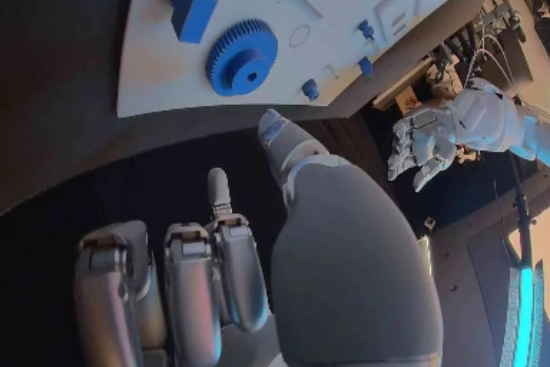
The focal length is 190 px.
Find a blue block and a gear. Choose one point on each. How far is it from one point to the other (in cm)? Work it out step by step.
Blue block: at (194, 5), depth ≈ 6.3 cm
Gear: at (242, 56), depth ≈ 12.3 cm
Offset across the image ≈ 2.0 cm
Depth offset = 12.3 − 6.3 = 6.0 cm
Distance = √(offset across the image² + depth offset²) = √(2.0² + 6.0²) = 6.3 cm
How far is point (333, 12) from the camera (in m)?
0.143
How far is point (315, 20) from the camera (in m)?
0.147
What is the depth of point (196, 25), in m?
0.073
